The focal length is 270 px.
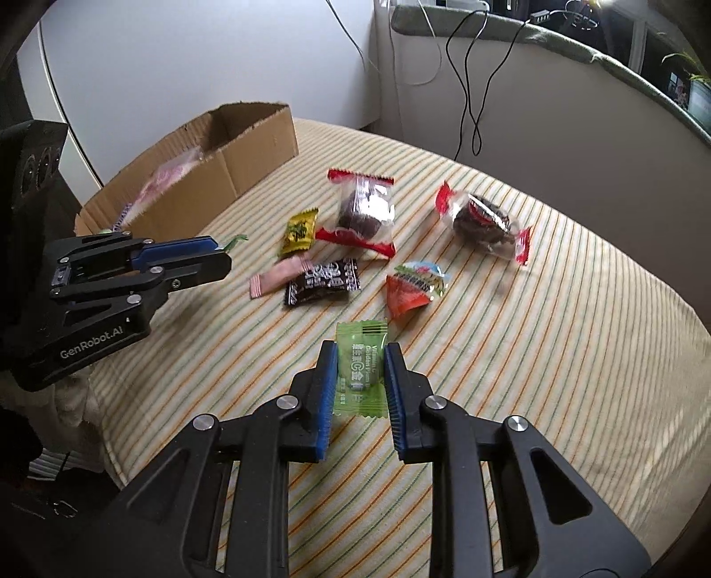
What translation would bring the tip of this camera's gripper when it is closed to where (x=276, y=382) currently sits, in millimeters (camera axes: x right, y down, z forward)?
(-48, 22, 17)

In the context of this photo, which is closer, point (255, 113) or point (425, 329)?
point (425, 329)

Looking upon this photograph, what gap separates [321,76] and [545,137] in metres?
0.451

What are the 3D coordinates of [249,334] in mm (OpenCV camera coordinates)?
(-70, 35, 165)

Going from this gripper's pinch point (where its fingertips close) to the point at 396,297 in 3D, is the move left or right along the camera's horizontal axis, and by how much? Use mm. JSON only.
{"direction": "right", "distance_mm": 22}

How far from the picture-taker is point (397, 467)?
4.54 inches

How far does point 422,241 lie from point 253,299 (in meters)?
0.131

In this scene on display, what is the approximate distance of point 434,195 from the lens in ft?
0.758

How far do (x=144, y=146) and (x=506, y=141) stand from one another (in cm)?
63.5

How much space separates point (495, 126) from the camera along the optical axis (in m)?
0.442

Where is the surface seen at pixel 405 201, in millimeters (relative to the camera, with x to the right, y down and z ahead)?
(41, -69, 228)

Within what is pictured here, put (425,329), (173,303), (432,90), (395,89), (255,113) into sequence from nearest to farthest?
(425,329) → (173,303) → (255,113) → (432,90) → (395,89)

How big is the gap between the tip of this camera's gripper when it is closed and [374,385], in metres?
0.018

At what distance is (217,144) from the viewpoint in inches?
13.23

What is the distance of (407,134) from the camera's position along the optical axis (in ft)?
1.990

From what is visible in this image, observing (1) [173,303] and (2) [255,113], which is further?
(2) [255,113]

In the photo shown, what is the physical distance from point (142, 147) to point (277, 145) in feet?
0.709

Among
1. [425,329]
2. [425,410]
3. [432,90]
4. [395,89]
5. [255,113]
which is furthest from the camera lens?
[395,89]

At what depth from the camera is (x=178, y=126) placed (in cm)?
28.6

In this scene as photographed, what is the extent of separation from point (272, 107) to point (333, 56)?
294 mm

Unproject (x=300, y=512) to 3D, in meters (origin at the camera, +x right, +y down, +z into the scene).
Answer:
(-0.030, 0.120, 0.102)

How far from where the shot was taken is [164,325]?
17.2 centimetres

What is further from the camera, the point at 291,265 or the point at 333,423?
the point at 291,265

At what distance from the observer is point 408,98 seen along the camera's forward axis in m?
0.532

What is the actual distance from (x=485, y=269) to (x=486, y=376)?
7.9 cm

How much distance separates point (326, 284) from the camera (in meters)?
0.174

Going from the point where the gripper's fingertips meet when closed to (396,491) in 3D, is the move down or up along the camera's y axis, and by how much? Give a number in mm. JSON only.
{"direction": "down", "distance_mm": 70}
